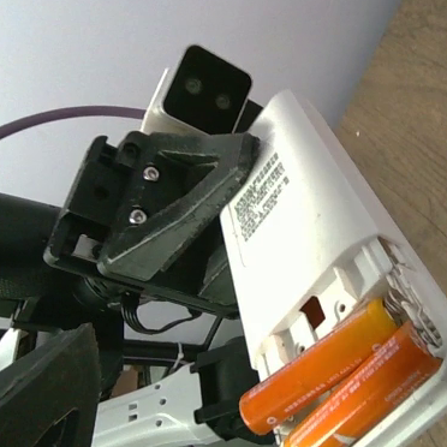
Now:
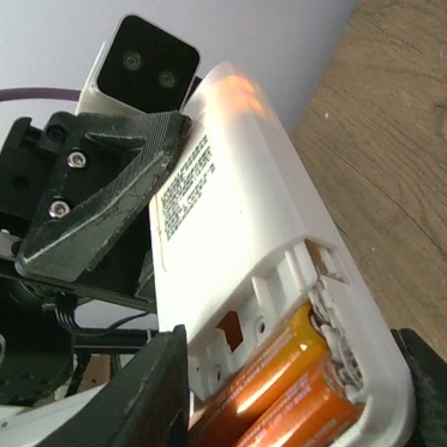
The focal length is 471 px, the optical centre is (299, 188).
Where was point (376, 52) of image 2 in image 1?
[407, 72]
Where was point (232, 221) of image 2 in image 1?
moved
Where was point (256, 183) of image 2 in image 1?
moved
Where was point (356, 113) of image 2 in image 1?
[387, 131]
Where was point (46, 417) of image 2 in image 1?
hidden
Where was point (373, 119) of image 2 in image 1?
[403, 137]
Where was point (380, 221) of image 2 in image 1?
[410, 235]
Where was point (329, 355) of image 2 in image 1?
moved
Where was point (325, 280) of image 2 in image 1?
moved
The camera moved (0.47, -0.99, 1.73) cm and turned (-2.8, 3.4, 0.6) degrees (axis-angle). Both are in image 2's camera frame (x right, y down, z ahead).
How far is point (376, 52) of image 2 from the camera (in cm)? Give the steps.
Same point in image 1: (407, 72)
Lens distortion: small
Without the rotation = (407, 72) rotated by (2.8, -3.4, -0.6) degrees = (378, 48)
Parallax in y = 48 − 52 = -4 px, too small to triangulate
Depth by eye ≈ 52.0 cm
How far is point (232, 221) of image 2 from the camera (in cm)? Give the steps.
Same point in image 1: it moved, so can't triangulate
Depth by eye ≈ 10.3 cm
